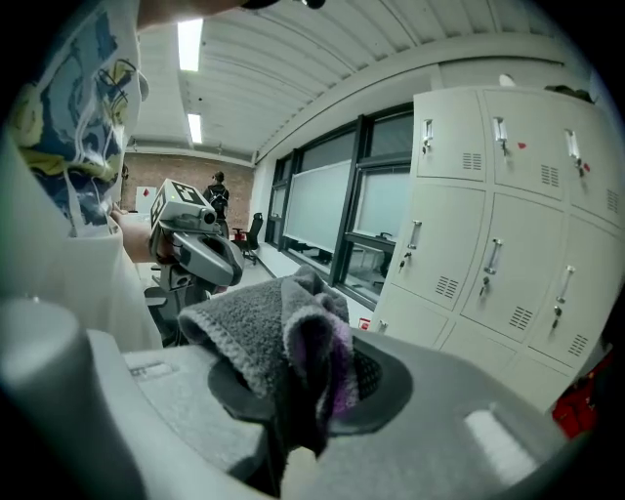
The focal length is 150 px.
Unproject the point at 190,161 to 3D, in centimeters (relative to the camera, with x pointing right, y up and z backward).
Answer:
(-299.7, 215.7, -266.9)

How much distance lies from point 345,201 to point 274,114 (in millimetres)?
1991

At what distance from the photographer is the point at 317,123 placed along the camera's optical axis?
1.75m

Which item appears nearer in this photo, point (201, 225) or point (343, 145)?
point (201, 225)

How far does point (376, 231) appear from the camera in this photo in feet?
4.57

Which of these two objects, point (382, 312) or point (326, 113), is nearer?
point (382, 312)

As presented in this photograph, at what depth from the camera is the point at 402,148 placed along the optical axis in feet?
3.83

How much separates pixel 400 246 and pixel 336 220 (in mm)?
1321

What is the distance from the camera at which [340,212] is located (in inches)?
68.92

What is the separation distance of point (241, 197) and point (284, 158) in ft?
5.20

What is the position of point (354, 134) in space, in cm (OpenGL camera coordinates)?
(54.5, 152.9, -162.1)

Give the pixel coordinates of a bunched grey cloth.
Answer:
(263, 336)

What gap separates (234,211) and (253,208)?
57.0cm

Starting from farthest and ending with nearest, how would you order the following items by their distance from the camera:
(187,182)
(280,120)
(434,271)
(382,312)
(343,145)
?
(187,182), (280,120), (343,145), (382,312), (434,271)

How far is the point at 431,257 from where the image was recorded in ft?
1.44

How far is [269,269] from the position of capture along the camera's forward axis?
266.6 centimetres

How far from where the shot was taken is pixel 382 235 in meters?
1.34

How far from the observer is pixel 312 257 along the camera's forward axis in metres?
2.53
